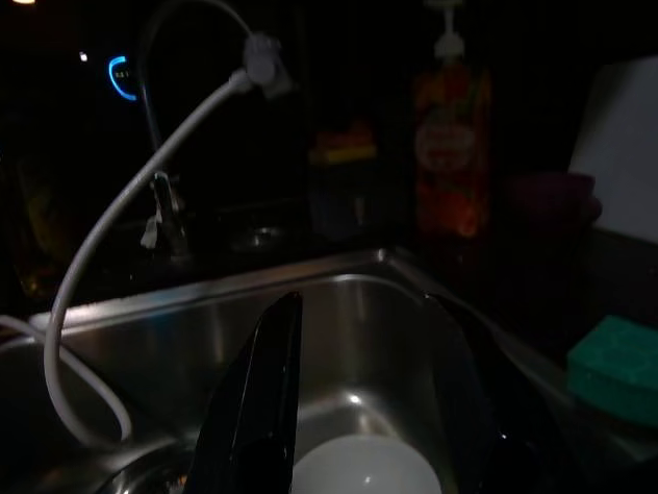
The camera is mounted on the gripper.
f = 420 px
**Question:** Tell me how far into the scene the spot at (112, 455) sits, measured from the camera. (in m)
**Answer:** Roughly 0.452 m

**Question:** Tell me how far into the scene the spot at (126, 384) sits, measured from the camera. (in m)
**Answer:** Roughly 0.458 m

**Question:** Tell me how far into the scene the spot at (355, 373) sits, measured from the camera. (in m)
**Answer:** Roughly 0.510 m

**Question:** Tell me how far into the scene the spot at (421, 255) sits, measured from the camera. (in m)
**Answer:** Roughly 0.474 m

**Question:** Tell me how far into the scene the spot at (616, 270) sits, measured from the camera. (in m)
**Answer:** Roughly 0.385 m

